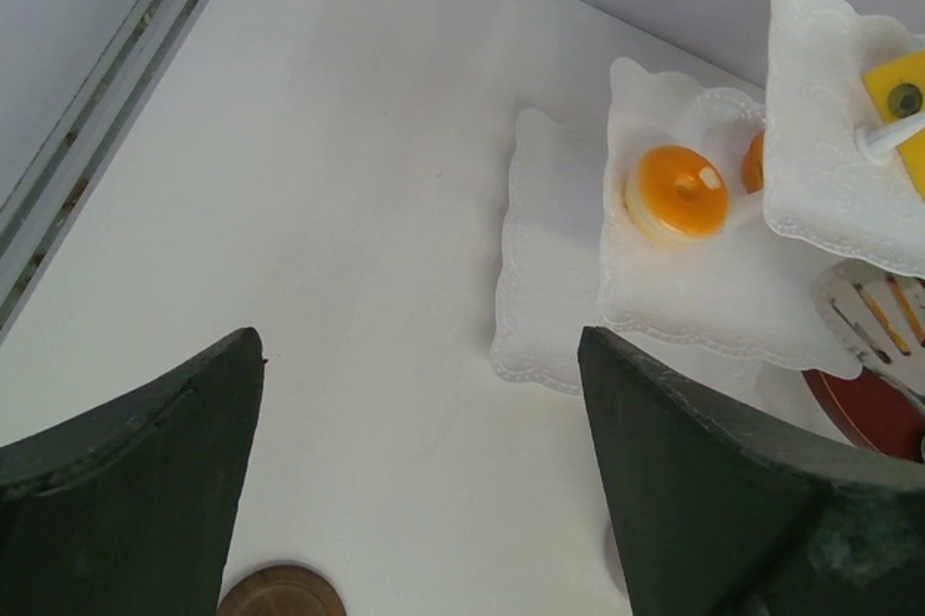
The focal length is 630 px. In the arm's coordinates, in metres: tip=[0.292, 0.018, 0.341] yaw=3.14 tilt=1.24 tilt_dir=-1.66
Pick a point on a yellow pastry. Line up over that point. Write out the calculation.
Yellow pastry: at (912, 83)
Spot straight below the gripper: (315, 445)
Error right in the picture: about 0.267 m
Error up in the picture: about 0.158 m
Picture right, in the arm's axes = (cos(yaw), sin(yaw)) = (cos(3.14), sin(3.14)) = (-1.000, 0.002)
Picture up, in the arm's axes = (-sin(yaw), cos(yaw)) = (-0.002, -1.000)
Move = error right * picture right + error up * picture up = 0.267 * (-1.000, 0.002) + 0.158 * (-0.002, -1.000) = (-0.267, -0.157) m
Target = tip + move = (0.292, 0.018) + (-0.267, -0.157) = (0.025, -0.139) m
Distance to move = sqrt((-0.267)^2 + (-0.157)^2) = 0.310 m
Lined up to begin with (within 0.02 m)? 0.310 >= 0.02, so no
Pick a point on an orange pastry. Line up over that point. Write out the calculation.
Orange pastry: at (674, 188)
Spot straight below the gripper: (315, 445)
Error right in the picture: about 0.205 m
Error up in the picture: about 0.147 m
Picture right, in the arm's axes = (cos(yaw), sin(yaw)) = (cos(3.14), sin(3.14)) = (-1.000, 0.002)
Picture up, in the arm's axes = (-sin(yaw), cos(yaw)) = (-0.002, -1.000)
Move = error right * picture right + error up * picture up = 0.205 * (-1.000, 0.002) + 0.147 * (-0.002, -1.000) = (-0.205, -0.147) m
Target = tip + move = (0.292, 0.018) + (-0.205, -0.147) = (0.087, -0.129) m
Distance to move = sqrt((-0.205)^2 + (-0.147)^2) = 0.252 m
Lined up to begin with (within 0.02 m)? 0.252 >= 0.02, so no
